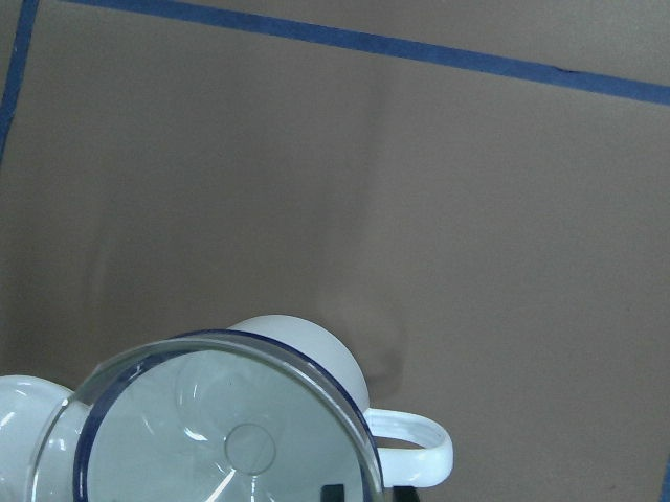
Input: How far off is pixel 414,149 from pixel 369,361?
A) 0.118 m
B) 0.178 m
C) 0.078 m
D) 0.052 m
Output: A
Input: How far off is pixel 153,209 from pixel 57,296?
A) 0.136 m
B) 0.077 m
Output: B
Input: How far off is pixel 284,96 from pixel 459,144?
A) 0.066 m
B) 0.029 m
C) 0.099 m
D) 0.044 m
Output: C
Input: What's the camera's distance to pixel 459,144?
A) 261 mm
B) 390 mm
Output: A
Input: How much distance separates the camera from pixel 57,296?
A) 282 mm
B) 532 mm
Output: A
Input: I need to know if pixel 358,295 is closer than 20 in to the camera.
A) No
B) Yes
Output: B
